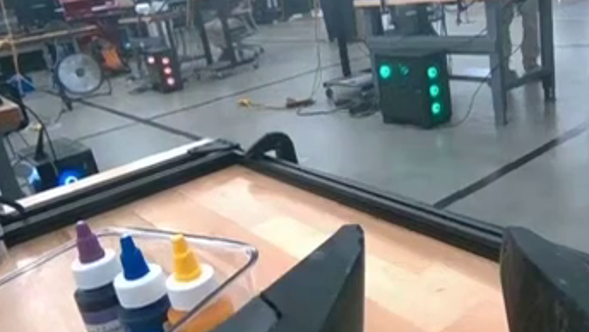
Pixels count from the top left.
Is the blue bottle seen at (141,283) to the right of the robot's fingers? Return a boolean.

false

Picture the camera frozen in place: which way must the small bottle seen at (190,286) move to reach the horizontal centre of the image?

right

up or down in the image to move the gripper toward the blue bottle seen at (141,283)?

down

